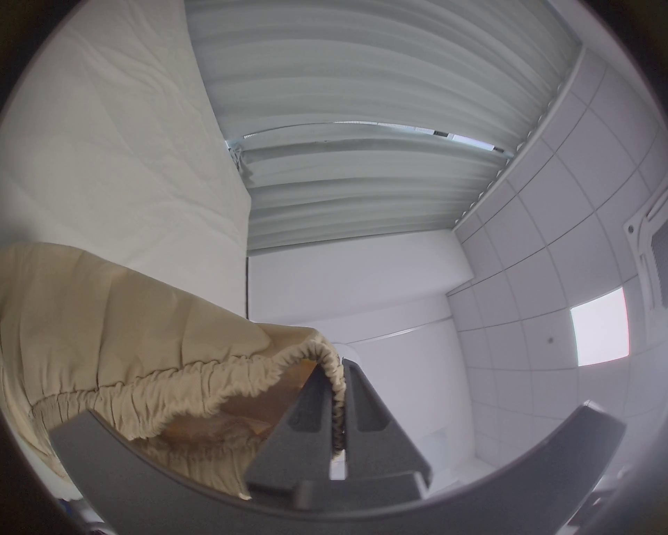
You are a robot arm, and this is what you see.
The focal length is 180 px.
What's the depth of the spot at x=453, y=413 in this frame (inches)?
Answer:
roughly 80.0 inches
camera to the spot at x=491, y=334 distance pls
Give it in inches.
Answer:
roughly 72.6 inches
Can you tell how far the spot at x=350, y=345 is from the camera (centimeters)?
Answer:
roughly 243.9 centimeters
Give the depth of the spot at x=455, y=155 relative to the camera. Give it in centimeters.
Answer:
roughly 119.4 centimeters
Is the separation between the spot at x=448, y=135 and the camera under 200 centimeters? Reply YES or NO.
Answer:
YES
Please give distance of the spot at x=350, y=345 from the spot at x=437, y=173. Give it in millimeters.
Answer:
roughly 2321 millimeters
